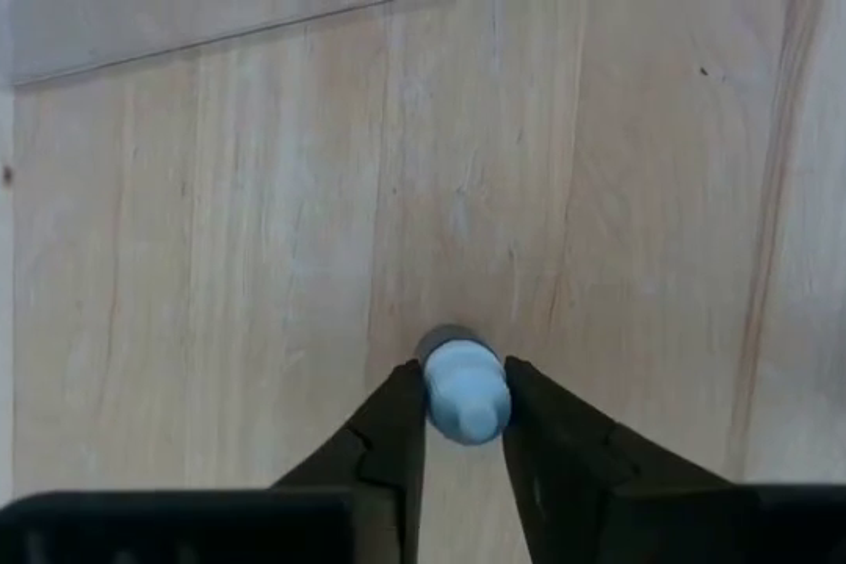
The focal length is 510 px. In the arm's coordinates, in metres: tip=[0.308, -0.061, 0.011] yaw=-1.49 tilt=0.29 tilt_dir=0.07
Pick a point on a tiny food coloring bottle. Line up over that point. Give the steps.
Tiny food coloring bottle: pixel (462, 389)
Going straight down, the gripper lands at: (456, 376)
Error right in the image ≈ -0.001 m
Error up in the image ≈ 0.002 m
Image right, in the arm's axes = (cos(yaw), sin(yaw)) = (cos(-1.49), sin(-1.49)) = (0.081, -0.997)
Image up, in the arm's axes = (-sin(yaw), cos(yaw)) = (0.997, 0.081)
Move = error right × image right + error up × image up = -0.001 × (0.081, -0.997) + 0.002 × (0.997, 0.081) = (0.002, 0.001) m
Target = tip + move = (0.308, -0.061) + (0.002, 0.001) = (0.310, -0.060) m
Length of the move = √(0.002² + 0.001²) = 0.002 m
Lined up before moving (within 0.02 m)? 0.002 < 0.02, so yes
